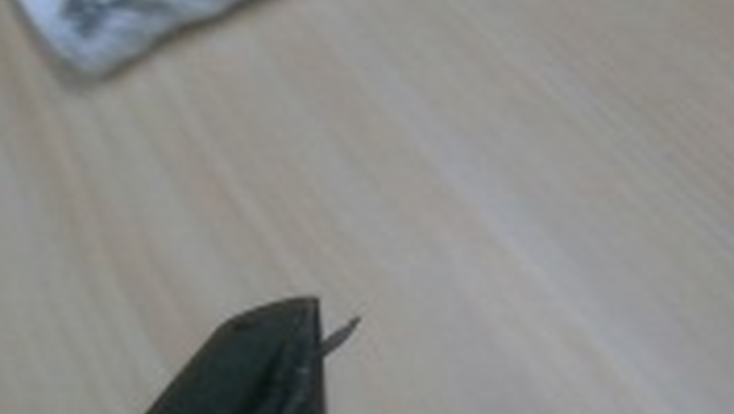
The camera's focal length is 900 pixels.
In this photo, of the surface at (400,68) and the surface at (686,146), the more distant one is the surface at (400,68).
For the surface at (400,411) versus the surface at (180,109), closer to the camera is the surface at (400,411).
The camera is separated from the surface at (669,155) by one hundred sixty-seven millimetres.
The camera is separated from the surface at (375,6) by two hundred six millimetres.
